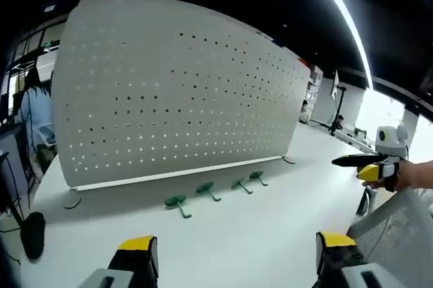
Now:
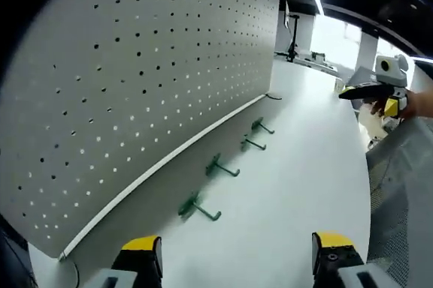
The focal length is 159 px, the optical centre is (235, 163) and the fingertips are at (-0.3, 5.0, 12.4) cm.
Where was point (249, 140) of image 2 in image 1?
[241, 184]
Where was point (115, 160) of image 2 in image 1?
[133, 157]
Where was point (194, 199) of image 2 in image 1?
[179, 200]
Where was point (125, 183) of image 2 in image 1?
[136, 173]
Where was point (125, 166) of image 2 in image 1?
[137, 164]
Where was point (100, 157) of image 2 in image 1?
[124, 149]
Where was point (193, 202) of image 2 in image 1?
[178, 202]
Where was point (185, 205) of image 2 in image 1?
[171, 200]
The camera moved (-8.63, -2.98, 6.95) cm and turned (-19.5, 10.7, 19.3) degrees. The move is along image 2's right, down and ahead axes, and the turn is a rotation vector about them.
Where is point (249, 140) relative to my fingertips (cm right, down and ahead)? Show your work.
Same point in image 1: (241, 184)
Lens distortion: small
Without the rotation = (241, 184) rotated by (19.5, -10.7, -19.3) degrees = (209, 132)
Disparity in x = 209 - 249 = -40 px
Pixels from centre = 209 - 235 = -26 px
Depth = (focal length · move right - pixels from centre · move ahead) / disparity = (159 · (-8.63) - (-26) · 6.95) / (-40) = (-1372.17 - (-180.7)) / (-40) = -1191.47 / (-40) = 29.8 cm
Right of the camera = (x - centre x) · depth / focal length = (249 - 235) · 29.8 / 159 = 2.6 cm
Down from the camera = (y - centre y) · depth / focal length = (140 - 163) · 29.8 / 159 = -4.3 cm
From the fingertips = (right, down, depth) - fingertips = (2.6, -4.3, 29.8) - (-0.3, 5.0, 12.4) = (2.9, -9.3, 17.4) cm
If I closed now, would that point be between the fingertips? no
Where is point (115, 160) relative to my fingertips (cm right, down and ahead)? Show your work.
Same point in image 1: (133, 157)
Lens distortion: too large to triangulate
Depth ≈ 16.5 cm
Right of the camera ≈ -15.8 cm
Down from the camera ≈ -0.3 cm
From the fingertips = (right, down, depth) - fingertips = (-15.8, -0.3, 16.5) - (-0.3, 5.0, 12.4) = (-15.5, -5.3, 4.1) cm
If I closed now, would that point be between the fingertips? no
